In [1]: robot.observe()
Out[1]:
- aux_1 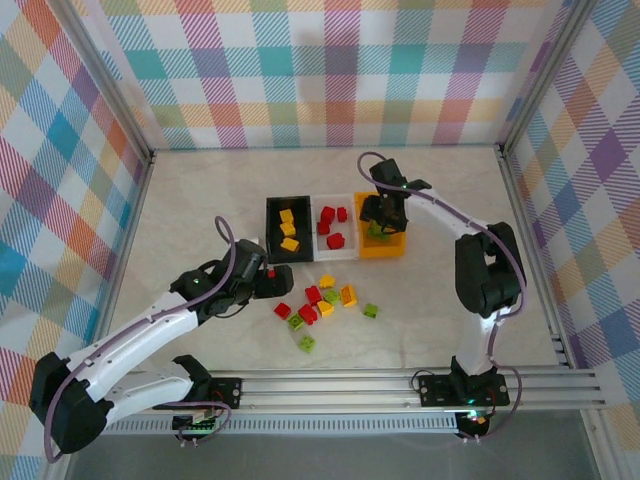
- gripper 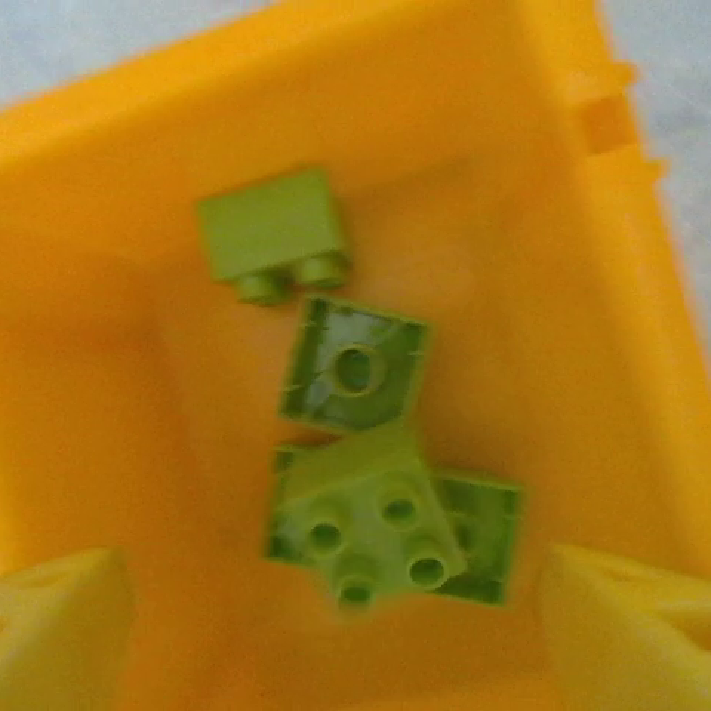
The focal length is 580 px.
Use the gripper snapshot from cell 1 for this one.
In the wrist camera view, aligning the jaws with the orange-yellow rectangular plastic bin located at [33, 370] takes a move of 2.3 inches left and 0.8 inches up.
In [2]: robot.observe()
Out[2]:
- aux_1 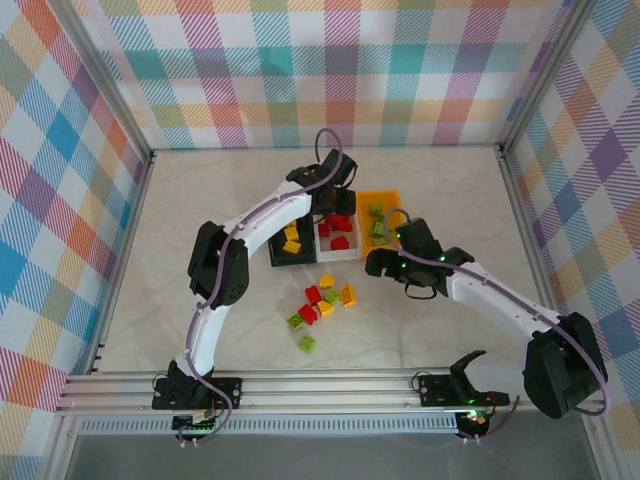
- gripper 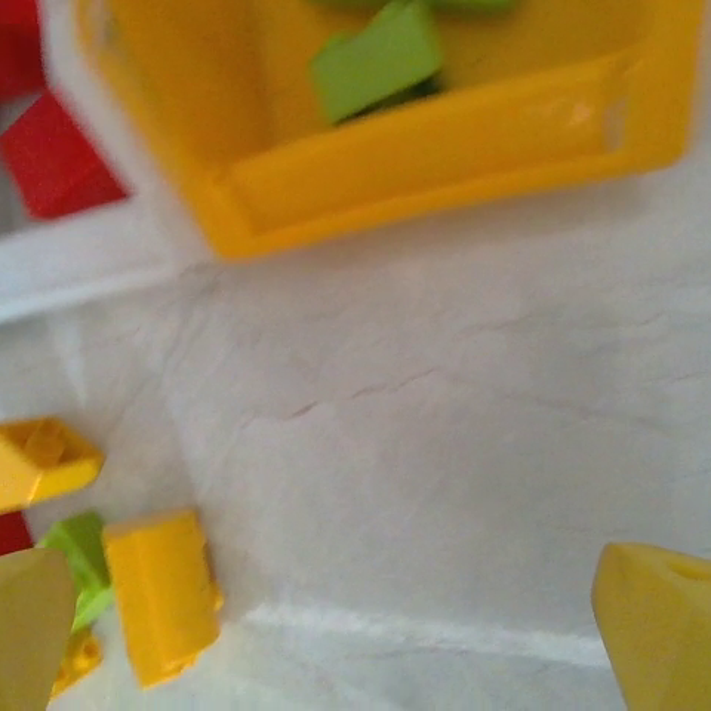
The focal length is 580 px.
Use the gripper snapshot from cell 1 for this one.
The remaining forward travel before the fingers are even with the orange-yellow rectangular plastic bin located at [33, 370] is 1.3 inches.
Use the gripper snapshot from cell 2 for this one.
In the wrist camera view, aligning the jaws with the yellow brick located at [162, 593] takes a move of 2.0 inches left and 2.9 inches down.
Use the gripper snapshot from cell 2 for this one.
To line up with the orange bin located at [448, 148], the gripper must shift right.
